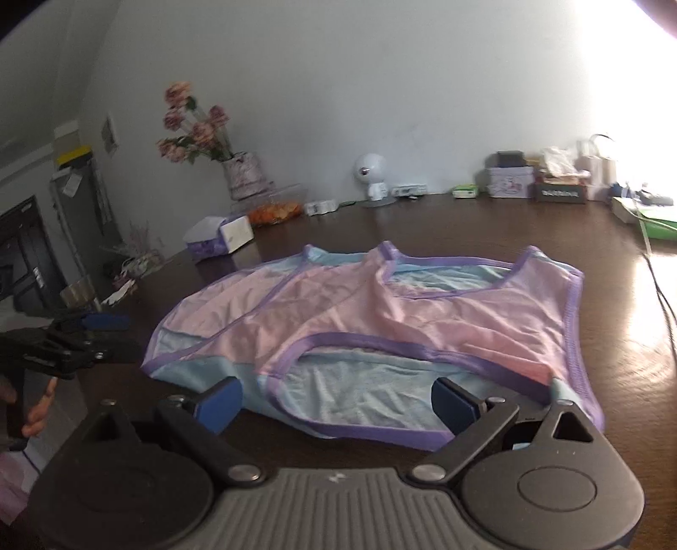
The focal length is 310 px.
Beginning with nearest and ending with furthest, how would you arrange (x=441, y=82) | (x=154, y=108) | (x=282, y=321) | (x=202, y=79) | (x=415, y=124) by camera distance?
(x=282, y=321), (x=441, y=82), (x=415, y=124), (x=202, y=79), (x=154, y=108)

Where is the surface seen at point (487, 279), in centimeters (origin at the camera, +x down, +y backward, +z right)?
(-2.5, -28.5, 14.7)

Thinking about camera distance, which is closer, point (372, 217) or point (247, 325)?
point (247, 325)

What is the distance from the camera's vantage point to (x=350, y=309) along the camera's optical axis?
0.905 ft

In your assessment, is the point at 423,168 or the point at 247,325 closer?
the point at 247,325

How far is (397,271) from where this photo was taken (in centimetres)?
34.6

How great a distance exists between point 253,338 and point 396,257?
0.175 meters

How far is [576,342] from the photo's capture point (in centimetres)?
17.6

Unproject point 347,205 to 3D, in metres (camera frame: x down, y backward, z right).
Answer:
(-0.265, -0.801, 0.026)

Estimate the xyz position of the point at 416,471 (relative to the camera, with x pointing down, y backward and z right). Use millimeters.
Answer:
(33, -55, 16)

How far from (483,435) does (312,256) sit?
0.403 metres

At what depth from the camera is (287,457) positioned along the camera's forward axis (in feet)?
0.544

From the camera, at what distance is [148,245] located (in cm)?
210.0

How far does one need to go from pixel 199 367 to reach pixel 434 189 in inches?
26.96

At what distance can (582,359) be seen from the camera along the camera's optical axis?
163 millimetres

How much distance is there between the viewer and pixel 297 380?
8.67 inches

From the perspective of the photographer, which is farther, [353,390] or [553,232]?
[553,232]

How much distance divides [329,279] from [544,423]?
30.5 cm

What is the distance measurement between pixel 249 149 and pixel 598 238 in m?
1.063

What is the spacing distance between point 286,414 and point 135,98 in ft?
6.992

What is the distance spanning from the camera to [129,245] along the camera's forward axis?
2331 millimetres

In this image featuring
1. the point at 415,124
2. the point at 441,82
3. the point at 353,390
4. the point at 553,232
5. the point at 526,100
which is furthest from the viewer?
the point at 415,124

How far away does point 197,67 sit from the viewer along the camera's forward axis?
0.912m
